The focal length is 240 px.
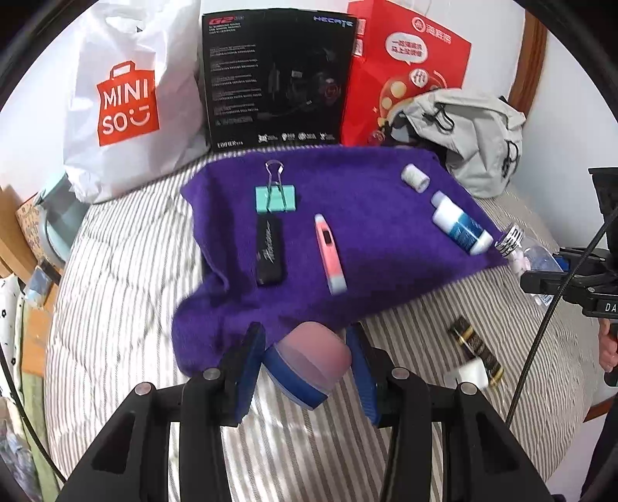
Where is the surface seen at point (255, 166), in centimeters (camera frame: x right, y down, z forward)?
(-6.0, -12.3, 26.4)

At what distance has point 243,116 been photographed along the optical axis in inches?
11.38

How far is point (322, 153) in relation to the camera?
28.0cm

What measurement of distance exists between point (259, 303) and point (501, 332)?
253mm

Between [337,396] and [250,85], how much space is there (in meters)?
0.373

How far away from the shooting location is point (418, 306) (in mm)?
200

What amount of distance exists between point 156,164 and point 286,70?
8.71 inches

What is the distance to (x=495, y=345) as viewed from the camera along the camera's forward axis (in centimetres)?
17.7

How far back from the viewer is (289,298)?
19.3 centimetres

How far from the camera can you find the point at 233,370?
79 millimetres

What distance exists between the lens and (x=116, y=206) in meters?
0.257

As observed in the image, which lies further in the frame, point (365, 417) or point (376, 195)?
point (376, 195)

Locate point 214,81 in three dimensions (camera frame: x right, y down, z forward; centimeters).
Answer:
(-12.4, -25.4, 23.1)

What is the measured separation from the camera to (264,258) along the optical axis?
201 millimetres

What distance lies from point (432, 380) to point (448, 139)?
31.9 cm

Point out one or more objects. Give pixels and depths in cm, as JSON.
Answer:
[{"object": "white charger block", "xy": [469, 373], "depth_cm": 14.0}, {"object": "dark gold-banded tube", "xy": [475, 353], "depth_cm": 16.3}, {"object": "striped bed", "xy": [128, 294], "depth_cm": 18.7}, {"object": "teal binder clip", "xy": [275, 198], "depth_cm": 24.4}, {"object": "blue-and-white bottle", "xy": [460, 228], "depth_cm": 22.6}, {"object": "white roll", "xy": [414, 178], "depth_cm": 28.4}]

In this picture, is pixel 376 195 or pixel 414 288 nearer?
pixel 414 288

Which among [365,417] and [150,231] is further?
[150,231]
